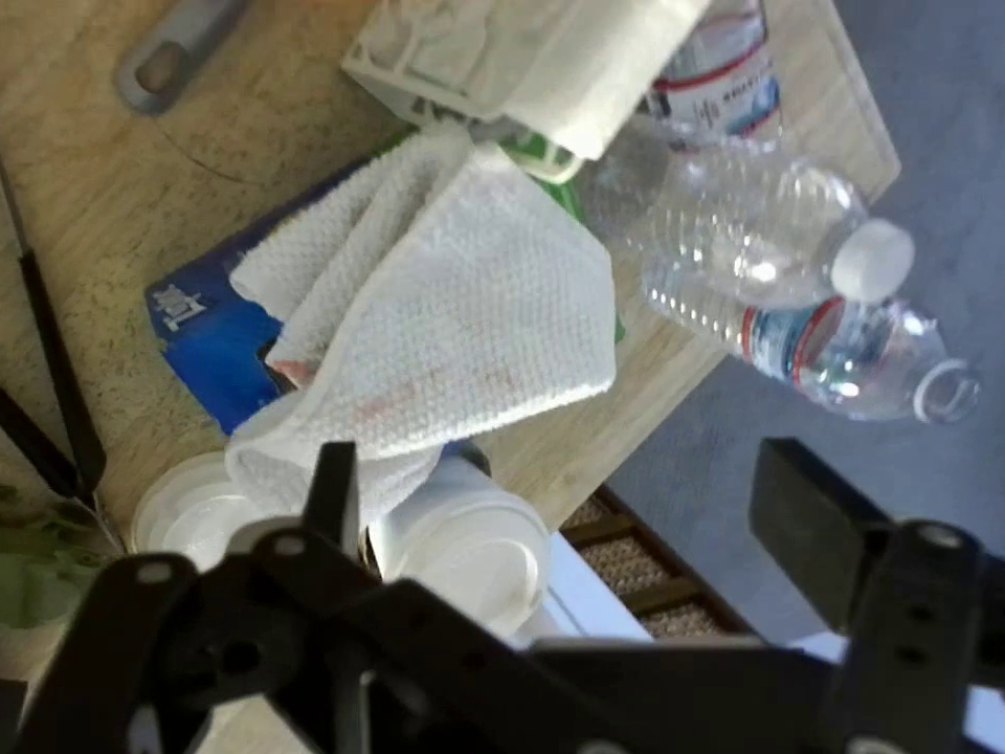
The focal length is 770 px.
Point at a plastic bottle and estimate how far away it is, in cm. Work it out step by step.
Location: (856, 354)
Endpoints: (692, 330), (975, 374)
Apparent size = sqrt((975 - 692)**2 + (374 - 330)**2) = 286 px
Actual size ~ 14.4 cm
Depth = focal length * actual size / apparent size = 770 * 14.4 / 286 = 38.8 cm
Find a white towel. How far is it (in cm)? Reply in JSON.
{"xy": [438, 378], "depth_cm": 23.4}
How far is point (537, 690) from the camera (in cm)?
7.8
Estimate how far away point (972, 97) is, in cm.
175.1
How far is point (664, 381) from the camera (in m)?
0.546
